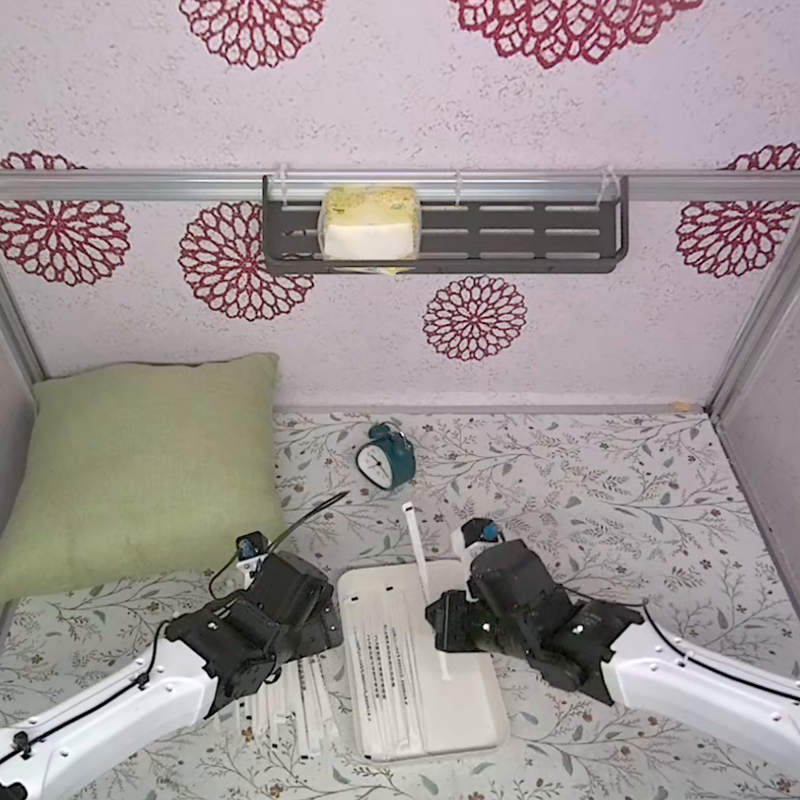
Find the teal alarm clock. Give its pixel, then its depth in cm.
(387, 459), 108.2 cm
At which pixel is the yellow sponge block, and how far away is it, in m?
(377, 228), 0.924 m
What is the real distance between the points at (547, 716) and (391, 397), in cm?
61.8
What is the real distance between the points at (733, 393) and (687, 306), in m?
0.199
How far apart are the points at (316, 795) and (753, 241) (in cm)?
100.0
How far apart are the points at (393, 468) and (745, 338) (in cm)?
63.1
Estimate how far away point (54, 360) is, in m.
1.194
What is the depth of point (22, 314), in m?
1.110
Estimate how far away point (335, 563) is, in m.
1.044
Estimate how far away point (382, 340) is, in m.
1.183
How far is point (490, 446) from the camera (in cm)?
119.5
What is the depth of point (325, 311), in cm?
113.6
